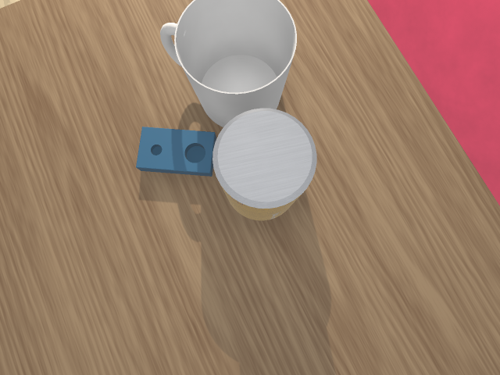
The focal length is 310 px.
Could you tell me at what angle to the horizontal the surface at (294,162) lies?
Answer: Around 0°
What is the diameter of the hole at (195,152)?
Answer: Around 0.021 m
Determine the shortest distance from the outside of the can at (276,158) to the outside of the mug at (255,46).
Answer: Around 0.020 m
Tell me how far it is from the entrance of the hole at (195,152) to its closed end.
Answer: Around 0.010 m
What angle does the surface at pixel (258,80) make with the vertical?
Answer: Around 90°
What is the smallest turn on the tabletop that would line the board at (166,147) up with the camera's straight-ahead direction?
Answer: Around 82°
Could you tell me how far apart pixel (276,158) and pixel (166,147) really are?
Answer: Around 0.148 m
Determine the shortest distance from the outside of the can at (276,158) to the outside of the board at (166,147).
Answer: Around 0.015 m
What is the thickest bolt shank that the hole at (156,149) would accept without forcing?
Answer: Around 0.012 m
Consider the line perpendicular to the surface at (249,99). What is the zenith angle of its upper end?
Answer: Around 87°
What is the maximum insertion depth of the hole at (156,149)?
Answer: Around 0.006 m
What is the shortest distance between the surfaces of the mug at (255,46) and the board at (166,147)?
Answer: Around 0.012 m
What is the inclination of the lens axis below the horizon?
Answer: Around 79°
